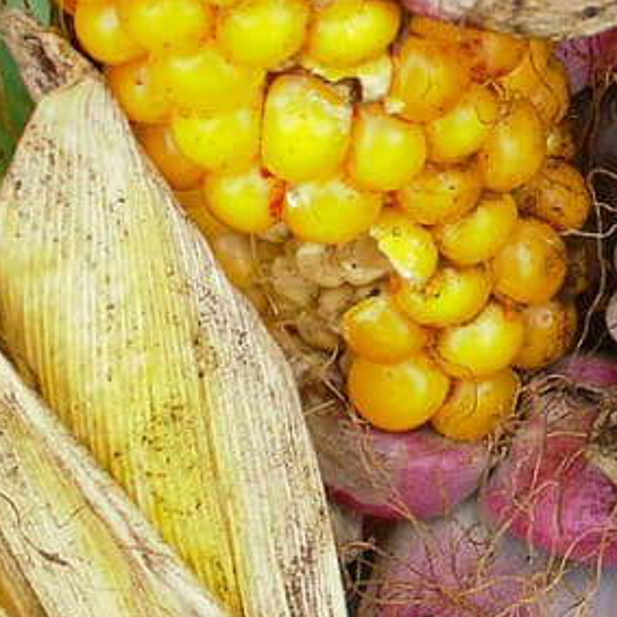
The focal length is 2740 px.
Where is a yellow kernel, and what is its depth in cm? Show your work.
Position in the image: (304, 127)
Opposite edges: (301, 73), (306, 177)
Size in the image = √((306 − 301)² + (177 − 73)²) = 104 px
True size ≈ 1.1 cm
Distance from the camera = focal length × true size ÷ size in the image = 2740 × 1.1 ÷ 104 = 29.0 cm
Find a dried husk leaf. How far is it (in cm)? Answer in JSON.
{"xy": [173, 389], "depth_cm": 29.8}
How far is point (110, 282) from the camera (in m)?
0.293
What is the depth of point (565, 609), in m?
0.316
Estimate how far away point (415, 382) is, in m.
0.307
